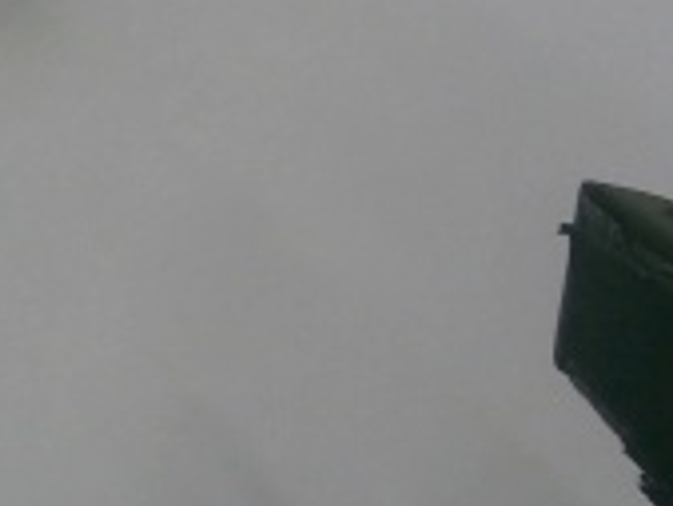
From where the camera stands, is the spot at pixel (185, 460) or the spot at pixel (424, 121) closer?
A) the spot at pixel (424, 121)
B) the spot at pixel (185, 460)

B

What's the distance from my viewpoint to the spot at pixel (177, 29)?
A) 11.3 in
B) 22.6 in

A

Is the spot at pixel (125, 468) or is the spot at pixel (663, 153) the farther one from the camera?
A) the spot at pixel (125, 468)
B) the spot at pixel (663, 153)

B

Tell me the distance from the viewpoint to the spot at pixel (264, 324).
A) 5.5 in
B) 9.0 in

B

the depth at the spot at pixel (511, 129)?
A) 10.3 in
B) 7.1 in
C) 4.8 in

A

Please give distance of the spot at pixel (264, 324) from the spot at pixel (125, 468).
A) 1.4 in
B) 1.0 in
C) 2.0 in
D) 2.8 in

C

